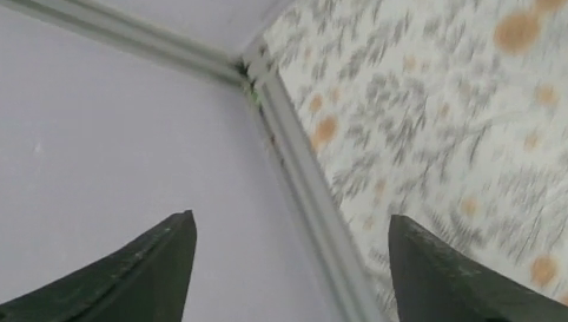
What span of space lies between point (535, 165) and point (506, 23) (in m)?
0.136

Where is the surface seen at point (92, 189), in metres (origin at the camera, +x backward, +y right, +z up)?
(-0.461, -0.173, -0.026)

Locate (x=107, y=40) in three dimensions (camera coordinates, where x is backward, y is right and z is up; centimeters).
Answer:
(-60.0, -20.7, 14.1)

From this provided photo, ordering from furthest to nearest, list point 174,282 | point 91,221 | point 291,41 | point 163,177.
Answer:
point 291,41 > point 163,177 > point 91,221 > point 174,282

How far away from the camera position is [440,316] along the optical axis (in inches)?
3.88

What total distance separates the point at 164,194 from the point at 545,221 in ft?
1.159

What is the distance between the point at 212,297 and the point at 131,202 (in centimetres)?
11.9

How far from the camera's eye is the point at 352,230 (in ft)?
1.755

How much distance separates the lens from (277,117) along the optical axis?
2.158 feet

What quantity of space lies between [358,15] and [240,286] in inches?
12.85

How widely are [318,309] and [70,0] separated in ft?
1.451

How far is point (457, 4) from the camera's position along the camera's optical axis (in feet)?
1.621

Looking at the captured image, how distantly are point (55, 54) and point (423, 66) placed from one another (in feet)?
1.243

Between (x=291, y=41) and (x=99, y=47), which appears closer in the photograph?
(x=99, y=47)

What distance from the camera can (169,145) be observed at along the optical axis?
1.868 feet

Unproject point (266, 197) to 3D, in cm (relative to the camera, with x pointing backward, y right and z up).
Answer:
(-63.8, -2.1, -4.6)

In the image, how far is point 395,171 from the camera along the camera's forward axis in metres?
0.510

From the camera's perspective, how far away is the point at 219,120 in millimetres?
666

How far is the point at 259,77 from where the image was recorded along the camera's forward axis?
703 mm

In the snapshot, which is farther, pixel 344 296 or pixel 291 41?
pixel 291 41

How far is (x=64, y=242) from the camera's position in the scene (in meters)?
0.409

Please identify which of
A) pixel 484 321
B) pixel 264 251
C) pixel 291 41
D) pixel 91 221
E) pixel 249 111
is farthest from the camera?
pixel 249 111

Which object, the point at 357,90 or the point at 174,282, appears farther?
the point at 357,90
